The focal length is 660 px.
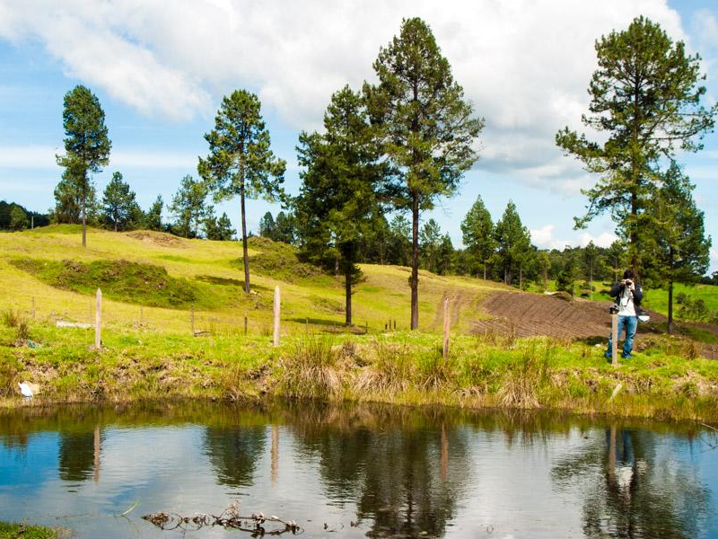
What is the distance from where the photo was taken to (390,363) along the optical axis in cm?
2047

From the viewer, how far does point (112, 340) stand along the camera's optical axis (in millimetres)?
22299

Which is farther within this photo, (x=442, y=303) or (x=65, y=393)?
(x=442, y=303)

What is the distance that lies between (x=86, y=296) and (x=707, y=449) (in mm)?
39505

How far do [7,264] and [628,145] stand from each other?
1726 inches

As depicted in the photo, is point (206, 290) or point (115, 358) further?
point (206, 290)

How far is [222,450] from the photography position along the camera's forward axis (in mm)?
14249

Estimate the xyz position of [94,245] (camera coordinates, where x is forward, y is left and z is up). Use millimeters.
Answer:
(77969, 31577, 2841)

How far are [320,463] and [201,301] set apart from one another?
3670 cm

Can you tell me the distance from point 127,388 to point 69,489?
28.3ft

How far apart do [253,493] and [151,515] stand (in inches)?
73.8

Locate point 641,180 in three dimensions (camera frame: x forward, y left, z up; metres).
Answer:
(38.09, -16.32, 5.16)

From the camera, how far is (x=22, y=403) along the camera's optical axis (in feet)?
59.2

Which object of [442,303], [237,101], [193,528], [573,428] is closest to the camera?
[193,528]

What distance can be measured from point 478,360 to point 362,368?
3690 millimetres

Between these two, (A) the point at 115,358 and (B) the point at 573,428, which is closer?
(B) the point at 573,428

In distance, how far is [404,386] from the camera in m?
20.0

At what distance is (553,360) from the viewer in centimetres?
2033

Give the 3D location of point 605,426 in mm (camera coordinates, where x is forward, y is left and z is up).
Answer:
(17432, -6521, -4147)

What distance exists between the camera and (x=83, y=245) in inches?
2880

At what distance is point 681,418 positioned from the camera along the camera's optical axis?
18319mm

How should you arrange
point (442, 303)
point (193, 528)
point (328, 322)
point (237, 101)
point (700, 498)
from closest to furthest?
point (193, 528), point (700, 498), point (328, 322), point (237, 101), point (442, 303)

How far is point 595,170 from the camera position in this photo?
37.6 meters
